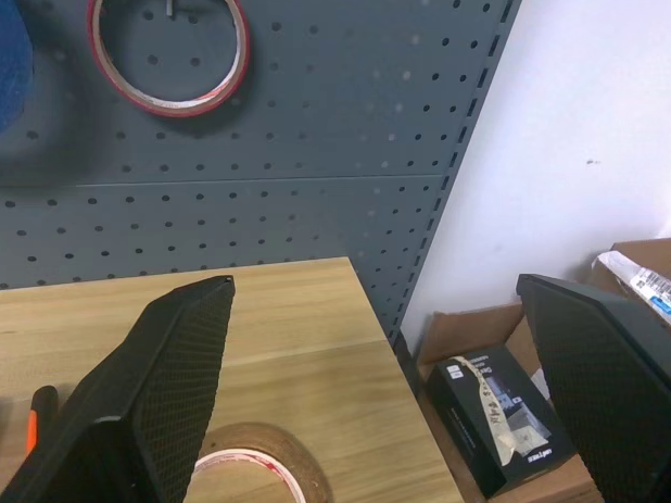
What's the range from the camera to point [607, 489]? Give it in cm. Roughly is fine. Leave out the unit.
7
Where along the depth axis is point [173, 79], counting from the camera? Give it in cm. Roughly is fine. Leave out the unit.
26
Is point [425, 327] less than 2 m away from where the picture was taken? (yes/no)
yes
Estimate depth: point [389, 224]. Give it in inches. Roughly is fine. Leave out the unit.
17
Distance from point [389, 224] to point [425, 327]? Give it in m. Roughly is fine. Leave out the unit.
0.37
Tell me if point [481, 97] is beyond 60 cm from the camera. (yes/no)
no
